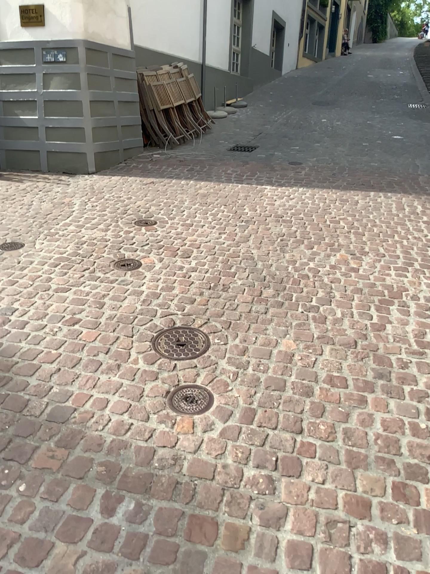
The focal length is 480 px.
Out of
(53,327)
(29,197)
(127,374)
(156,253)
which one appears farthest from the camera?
(29,197)

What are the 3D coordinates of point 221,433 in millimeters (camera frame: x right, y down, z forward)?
(31, 609, 1908)

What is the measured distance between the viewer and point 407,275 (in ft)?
10.5

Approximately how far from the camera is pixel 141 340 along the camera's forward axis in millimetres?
2447

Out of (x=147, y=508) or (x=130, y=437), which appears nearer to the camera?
(x=147, y=508)

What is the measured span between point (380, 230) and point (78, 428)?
2.96m

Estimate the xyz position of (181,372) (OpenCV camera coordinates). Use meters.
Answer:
(-0.15, 0.43, 2.24)

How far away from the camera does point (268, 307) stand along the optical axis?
9.14ft

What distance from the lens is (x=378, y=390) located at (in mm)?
2164

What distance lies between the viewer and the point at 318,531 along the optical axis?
1547 mm

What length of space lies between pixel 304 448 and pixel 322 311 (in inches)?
41.8

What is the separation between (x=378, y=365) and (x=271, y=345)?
0.53 m

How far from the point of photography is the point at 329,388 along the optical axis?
217cm

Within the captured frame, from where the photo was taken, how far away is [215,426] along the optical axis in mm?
1939

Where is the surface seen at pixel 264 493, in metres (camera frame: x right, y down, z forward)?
(0.18, 0.74, 1.67)

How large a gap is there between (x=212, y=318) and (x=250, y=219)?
1.63 m

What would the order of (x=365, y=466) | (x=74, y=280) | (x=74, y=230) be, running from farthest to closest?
(x=74, y=230) > (x=74, y=280) > (x=365, y=466)

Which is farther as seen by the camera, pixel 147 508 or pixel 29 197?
pixel 29 197

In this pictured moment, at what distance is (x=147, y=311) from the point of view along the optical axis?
2.70 m

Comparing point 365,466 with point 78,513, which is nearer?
point 78,513

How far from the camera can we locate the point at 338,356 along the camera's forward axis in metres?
2.38

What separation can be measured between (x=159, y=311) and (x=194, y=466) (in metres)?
1.10

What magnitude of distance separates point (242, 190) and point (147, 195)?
0.98 m
